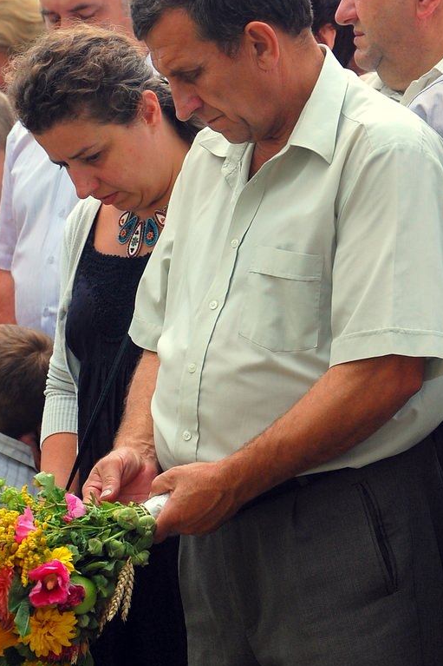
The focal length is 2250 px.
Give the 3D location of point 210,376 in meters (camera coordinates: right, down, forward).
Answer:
(-0.02, 0.09, 4.63)

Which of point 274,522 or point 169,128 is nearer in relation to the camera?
point 274,522

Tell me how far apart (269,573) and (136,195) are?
1491 mm

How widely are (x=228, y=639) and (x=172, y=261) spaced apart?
901mm

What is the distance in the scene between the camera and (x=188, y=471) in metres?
4.56

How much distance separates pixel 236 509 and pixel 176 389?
39 cm

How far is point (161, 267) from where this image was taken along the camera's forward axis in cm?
530

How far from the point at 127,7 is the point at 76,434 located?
2094mm

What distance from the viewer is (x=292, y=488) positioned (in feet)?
15.0

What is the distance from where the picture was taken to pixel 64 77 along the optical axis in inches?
217

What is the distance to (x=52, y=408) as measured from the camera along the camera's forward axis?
6.18 meters

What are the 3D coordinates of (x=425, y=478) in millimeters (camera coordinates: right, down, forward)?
(427, 305, 4715)

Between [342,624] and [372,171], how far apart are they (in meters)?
0.90

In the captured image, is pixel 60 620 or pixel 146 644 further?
pixel 146 644

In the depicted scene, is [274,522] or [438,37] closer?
[274,522]

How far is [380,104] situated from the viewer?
4548mm

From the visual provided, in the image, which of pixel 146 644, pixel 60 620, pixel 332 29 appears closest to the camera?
pixel 60 620

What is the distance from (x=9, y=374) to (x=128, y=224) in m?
0.94

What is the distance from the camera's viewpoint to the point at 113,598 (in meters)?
4.52

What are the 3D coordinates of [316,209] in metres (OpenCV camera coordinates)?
(0.19, -0.24, 4.46)

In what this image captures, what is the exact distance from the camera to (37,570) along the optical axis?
171 inches

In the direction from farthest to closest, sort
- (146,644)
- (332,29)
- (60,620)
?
(332,29)
(146,644)
(60,620)

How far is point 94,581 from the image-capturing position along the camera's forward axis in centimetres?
451
